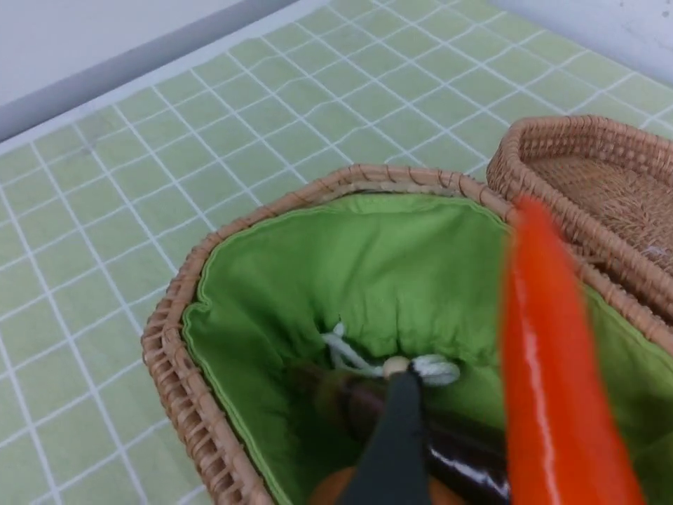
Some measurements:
Q1. How far from the camera would you say the glossy dark purple eggplant near x=460, y=449 is in cm? Leave out the unit.
A1. 26.4

Q2. depth of pixel x=77, y=289
[cm] Leave out the unit.
A2. 44.6

Q3. What distance is pixel x=96, y=386 from the camera at in cm? Leave out the unit.
A3. 39.0

Q4. Tell me how far into the scene pixel x=549, y=189 sits, measured from the camera. [cm] Leave out the unit.
A4. 30.3

Q5. Of pixel x=212, y=56 and pixel x=272, y=196, which has the smaller depth?
A5. pixel x=272, y=196

Q6. What's the depth to pixel x=206, y=114 in cm? Leave out the unit.
A6. 56.6

Q7. Along the viewing direction, how far away is pixel x=64, y=274 in cm? Leave out the unit.
A7. 45.8

Q8. how far is it the glossy dark purple eggplant near x=460, y=449 to pixel x=549, y=189
[cm] Leave out the unit.
A8. 12.9

